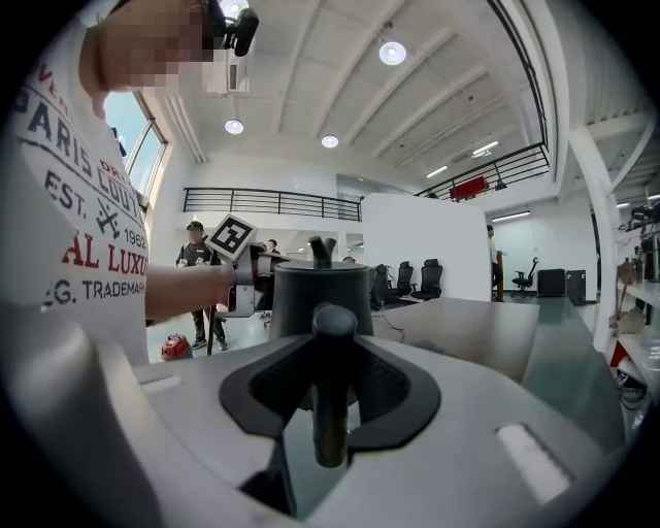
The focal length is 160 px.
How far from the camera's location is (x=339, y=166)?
520.5 cm

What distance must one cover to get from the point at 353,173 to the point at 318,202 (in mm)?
1961

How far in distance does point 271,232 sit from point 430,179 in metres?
7.742

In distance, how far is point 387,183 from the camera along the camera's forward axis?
6.046 m

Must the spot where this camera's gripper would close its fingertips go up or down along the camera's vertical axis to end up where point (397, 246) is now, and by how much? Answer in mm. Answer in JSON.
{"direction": "up", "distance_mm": 380}

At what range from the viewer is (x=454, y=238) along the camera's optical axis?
2.558 meters

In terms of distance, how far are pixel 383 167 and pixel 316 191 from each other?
134.36 inches

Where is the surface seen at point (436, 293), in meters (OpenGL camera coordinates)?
(1.965, -0.639, -2.612)

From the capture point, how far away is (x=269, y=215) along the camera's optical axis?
4.091 metres

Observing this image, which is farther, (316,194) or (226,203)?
(316,194)

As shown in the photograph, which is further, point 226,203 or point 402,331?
point 226,203

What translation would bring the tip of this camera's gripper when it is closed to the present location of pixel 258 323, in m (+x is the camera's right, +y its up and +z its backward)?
(-1.392, -1.135, -2.523)

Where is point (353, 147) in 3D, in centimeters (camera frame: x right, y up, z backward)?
(79.9, 449.0, -544.7)

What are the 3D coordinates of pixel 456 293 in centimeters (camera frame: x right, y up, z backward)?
(233.9, -64.0, -248.1)

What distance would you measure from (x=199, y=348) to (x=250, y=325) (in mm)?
1044

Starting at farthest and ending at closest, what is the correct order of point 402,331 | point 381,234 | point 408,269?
point 381,234
point 408,269
point 402,331

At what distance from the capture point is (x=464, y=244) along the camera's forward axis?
238.6 centimetres

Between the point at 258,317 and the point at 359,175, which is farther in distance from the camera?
the point at 359,175

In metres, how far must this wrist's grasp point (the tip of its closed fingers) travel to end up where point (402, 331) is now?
0.632

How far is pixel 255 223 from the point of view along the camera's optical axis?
12.908ft

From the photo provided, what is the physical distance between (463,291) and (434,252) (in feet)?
3.191

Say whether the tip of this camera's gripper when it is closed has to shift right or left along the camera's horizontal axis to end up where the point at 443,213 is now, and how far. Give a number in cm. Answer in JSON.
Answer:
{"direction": "right", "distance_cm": 226.8}

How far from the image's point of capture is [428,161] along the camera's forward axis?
222.71 inches

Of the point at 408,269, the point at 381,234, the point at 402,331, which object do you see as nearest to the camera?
the point at 402,331

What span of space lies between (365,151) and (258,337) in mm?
7095

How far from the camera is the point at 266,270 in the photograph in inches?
8.90

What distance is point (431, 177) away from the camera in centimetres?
649.9
